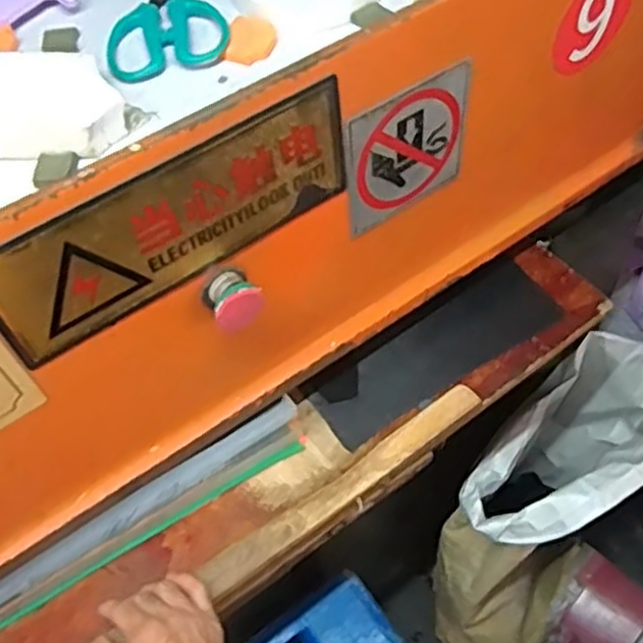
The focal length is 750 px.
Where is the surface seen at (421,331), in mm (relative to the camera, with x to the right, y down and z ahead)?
(112, 12, 833)

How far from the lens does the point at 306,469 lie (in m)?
0.76

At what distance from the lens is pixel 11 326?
500mm

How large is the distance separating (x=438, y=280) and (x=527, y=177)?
0.14 metres

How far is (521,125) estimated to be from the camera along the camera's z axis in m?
0.73

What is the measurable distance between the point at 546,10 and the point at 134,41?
0.34 meters

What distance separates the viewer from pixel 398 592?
1599 millimetres

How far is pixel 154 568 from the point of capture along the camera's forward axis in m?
0.71

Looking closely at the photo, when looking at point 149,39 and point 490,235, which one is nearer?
point 149,39

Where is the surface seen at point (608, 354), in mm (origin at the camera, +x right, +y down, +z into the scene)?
(470, 53, 1200)

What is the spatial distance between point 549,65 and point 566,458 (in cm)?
92.3

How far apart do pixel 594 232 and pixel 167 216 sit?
642mm

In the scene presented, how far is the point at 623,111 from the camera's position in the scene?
817 mm

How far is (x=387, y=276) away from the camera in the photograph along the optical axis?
0.75 m

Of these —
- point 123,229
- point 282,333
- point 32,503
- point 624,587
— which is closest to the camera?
point 123,229

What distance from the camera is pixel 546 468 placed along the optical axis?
1.47 meters

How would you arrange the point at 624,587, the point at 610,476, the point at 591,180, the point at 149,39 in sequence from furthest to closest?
the point at 624,587
the point at 610,476
the point at 591,180
the point at 149,39

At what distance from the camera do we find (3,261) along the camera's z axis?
46.7cm

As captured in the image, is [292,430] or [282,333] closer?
[282,333]

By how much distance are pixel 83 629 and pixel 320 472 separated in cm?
26.2

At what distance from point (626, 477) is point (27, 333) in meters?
0.78

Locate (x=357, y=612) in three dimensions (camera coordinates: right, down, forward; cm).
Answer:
(4.8, 39.4, 99.1)
